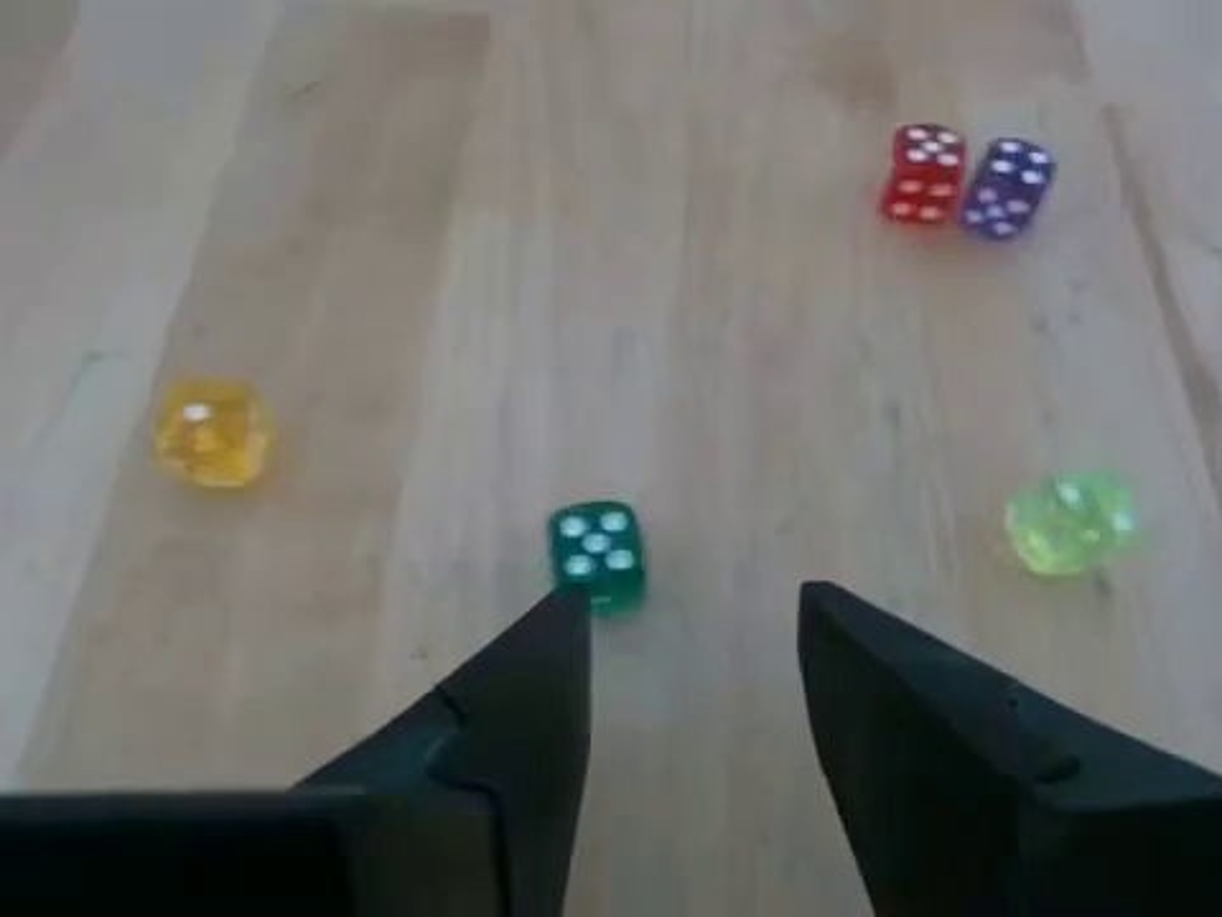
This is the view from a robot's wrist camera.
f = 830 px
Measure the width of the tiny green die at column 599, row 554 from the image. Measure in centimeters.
approximately 1.4 cm
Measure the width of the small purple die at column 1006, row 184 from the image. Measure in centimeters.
approximately 1.3 cm
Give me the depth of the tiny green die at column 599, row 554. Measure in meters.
approximately 0.119 m
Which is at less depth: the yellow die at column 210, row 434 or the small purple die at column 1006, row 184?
the yellow die
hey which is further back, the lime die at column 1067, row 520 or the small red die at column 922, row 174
the small red die
